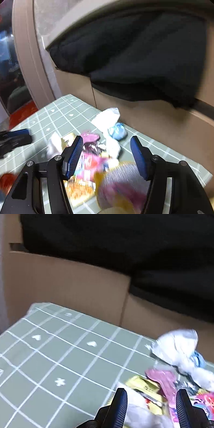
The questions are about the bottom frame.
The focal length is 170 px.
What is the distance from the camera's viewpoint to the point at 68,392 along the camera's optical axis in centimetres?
20.7

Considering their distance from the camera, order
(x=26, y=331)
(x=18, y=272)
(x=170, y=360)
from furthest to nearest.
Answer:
1. (x=18, y=272)
2. (x=26, y=331)
3. (x=170, y=360)

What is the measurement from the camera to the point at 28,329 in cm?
30.5

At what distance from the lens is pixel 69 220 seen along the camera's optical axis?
0.980 ft

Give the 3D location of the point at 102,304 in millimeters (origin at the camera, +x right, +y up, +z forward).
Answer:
(-11, 37, 369)

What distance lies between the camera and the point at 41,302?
1.526 ft

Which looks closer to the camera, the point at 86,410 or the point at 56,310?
the point at 86,410

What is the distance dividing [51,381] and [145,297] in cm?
21.7

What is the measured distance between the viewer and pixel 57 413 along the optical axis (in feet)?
0.59

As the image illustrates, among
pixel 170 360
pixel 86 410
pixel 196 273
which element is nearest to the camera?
pixel 86 410

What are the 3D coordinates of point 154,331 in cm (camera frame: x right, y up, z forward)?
(9.7, -2.1, 33.6)

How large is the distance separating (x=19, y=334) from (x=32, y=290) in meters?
0.21

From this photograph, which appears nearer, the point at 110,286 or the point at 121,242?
the point at 121,242

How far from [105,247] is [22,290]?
33.3 centimetres

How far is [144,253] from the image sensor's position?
0.26 m

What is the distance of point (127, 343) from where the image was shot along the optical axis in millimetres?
310

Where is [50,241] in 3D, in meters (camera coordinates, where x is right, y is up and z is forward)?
(-0.142, 0.184, 0.344)

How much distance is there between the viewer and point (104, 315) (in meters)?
0.38

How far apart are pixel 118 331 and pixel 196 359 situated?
0.525 feet

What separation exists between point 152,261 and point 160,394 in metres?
0.21

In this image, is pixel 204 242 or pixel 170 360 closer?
pixel 204 242

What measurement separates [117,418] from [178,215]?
27.6 centimetres

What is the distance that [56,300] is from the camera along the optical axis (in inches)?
16.87
